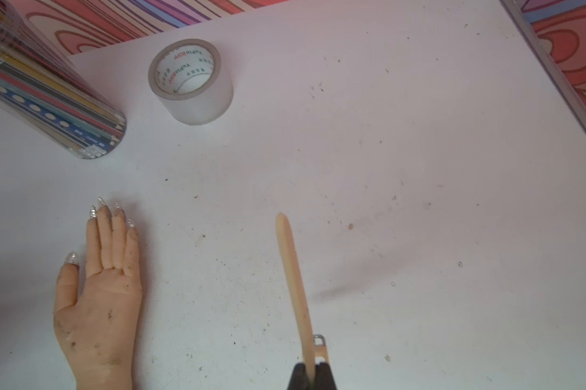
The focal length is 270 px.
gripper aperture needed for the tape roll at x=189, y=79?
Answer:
8.8 centimetres
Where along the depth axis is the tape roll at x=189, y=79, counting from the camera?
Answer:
38.8 centimetres
